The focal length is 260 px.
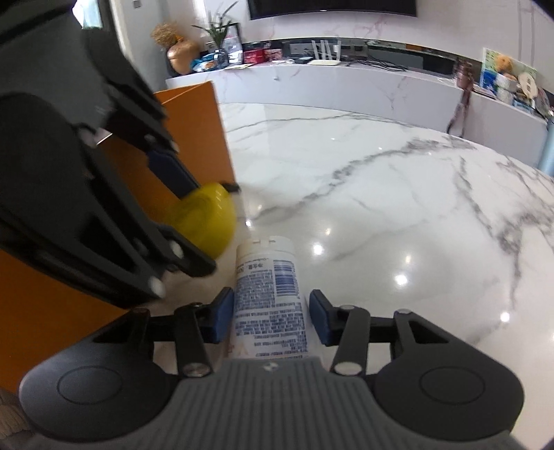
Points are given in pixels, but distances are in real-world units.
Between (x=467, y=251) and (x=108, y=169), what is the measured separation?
254mm

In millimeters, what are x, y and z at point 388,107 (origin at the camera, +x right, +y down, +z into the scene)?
(703, -767, 1335)

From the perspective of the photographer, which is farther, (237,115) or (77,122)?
(237,115)

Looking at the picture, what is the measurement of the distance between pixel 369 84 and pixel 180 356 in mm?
1670

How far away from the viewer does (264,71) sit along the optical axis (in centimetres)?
162.7

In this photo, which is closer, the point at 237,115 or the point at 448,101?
the point at 237,115

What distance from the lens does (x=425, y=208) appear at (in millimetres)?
217

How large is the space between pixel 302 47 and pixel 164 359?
206.4cm

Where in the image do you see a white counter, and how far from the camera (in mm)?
(346, 82), 1378 mm

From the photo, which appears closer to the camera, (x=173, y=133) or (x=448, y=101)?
(x=173, y=133)

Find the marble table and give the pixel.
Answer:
(381, 208)

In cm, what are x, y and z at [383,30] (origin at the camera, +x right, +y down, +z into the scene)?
(71.4, -131.0, 117.5)

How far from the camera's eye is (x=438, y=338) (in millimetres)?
66

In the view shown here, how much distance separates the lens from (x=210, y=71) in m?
1.877

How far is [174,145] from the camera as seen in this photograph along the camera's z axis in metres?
0.161

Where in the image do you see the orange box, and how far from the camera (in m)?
(194, 138), 0.204 m

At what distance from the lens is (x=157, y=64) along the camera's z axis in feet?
6.979

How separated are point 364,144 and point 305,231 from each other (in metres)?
0.183

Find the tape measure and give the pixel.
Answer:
[203,222]

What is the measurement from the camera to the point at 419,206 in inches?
8.68

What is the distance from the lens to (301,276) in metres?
0.186
